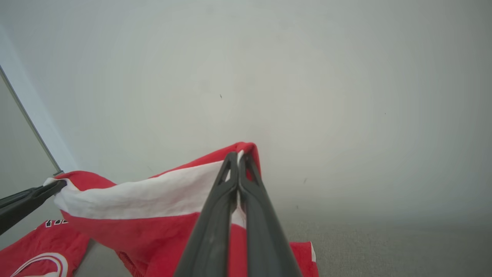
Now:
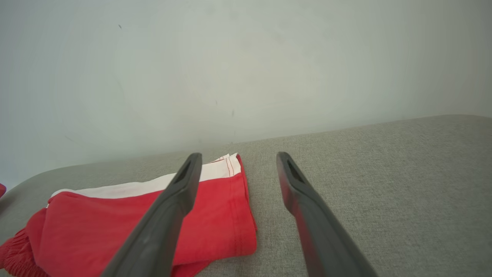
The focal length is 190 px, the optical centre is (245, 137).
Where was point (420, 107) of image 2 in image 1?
out of view
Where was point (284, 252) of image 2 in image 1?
out of view
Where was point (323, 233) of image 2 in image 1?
on the gripper
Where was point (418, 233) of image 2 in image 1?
out of view
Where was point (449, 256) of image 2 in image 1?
out of view
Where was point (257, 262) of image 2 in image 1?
out of view
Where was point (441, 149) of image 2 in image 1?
out of view
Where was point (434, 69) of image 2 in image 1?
out of view
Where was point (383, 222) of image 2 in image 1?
out of view
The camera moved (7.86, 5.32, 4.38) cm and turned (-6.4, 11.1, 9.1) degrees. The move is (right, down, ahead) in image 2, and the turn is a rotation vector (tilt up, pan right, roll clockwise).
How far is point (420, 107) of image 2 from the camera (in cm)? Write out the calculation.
Match in image 1: out of view, so can't triangulate
Depth ≈ 39.8 cm
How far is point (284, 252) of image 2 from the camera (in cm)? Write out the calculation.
Match in image 1: out of view, so can't triangulate
Depth ≈ 15.1 cm
